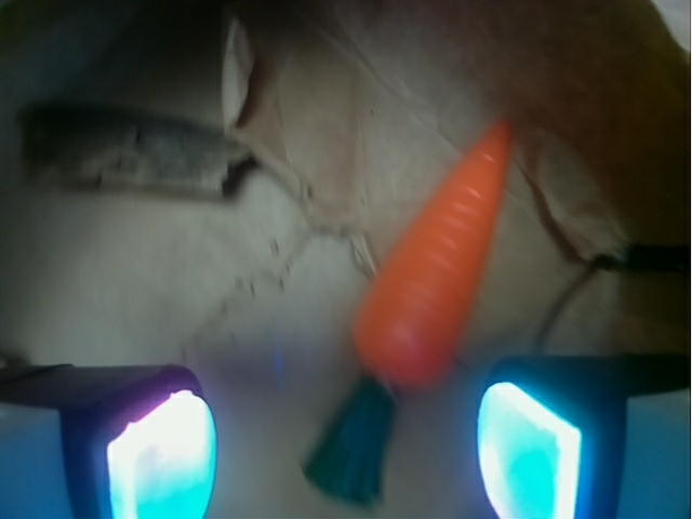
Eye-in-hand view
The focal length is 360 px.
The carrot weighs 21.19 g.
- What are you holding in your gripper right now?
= I'm not holding anything.
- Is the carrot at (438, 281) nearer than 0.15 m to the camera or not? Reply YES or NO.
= YES
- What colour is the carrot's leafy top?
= The leafy top is a dark bluish green.
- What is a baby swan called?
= A cygnet
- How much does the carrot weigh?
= 21.19 g
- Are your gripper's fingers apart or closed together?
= Apart
